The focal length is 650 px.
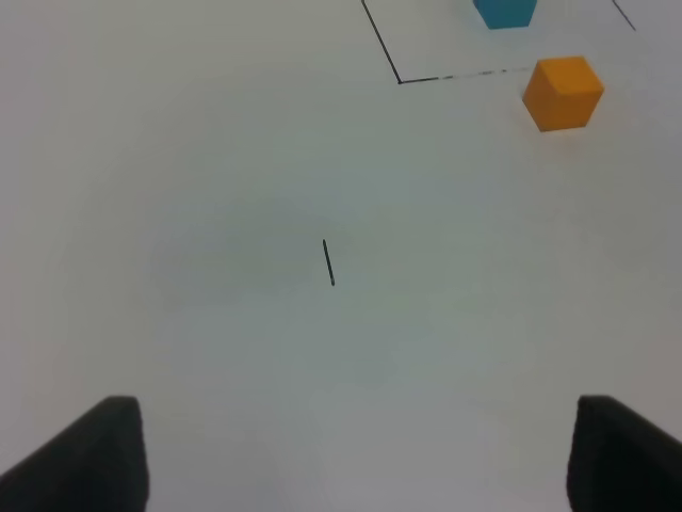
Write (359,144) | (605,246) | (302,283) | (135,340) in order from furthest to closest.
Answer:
1. (359,144)
2. (605,246)
3. (302,283)
4. (135,340)

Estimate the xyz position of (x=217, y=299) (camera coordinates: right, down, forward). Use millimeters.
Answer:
(-78, 30, 413)

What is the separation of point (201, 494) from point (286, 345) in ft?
0.318

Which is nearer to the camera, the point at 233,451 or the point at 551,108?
the point at 233,451

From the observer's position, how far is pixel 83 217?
444mm

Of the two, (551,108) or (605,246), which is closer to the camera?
(605,246)

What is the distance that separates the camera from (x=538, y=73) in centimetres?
52.0

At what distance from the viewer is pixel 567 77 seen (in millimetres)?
506

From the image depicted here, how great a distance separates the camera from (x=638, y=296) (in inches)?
17.13

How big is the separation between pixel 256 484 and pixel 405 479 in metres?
0.081

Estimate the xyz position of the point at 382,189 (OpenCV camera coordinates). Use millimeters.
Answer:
(31, -46, 475)

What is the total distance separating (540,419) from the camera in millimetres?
380

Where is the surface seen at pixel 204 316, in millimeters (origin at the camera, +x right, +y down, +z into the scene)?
(-85, 40, 406)

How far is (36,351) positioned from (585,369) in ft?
1.081

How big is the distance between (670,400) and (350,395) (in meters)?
0.193

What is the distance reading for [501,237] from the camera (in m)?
0.456

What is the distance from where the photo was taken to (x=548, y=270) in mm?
443

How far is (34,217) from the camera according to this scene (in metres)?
0.441

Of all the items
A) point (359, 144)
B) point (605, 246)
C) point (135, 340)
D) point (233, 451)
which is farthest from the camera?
point (359, 144)

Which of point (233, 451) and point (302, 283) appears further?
point (302, 283)

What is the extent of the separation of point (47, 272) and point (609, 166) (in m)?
0.410

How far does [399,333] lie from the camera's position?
40.7 cm

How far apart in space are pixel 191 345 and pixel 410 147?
0.226m
